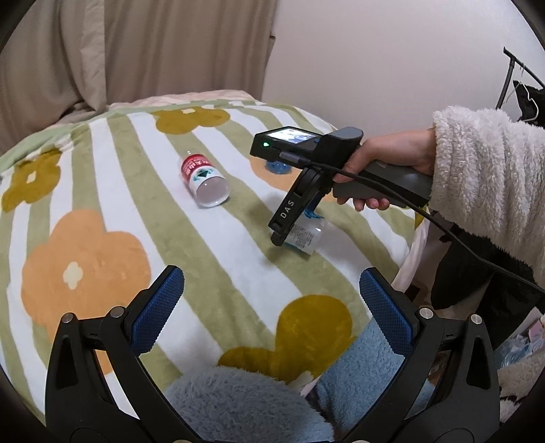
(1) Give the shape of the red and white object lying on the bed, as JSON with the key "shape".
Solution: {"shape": "cylinder"}
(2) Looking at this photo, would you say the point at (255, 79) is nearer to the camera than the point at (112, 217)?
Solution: nope
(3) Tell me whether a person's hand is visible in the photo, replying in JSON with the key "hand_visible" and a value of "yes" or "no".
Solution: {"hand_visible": "yes"}
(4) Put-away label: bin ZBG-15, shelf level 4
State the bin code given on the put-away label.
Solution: The bin code on the label is ZBG-15.
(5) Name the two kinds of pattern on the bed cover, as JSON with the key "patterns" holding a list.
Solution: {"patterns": ["stripes", "flowers"]}
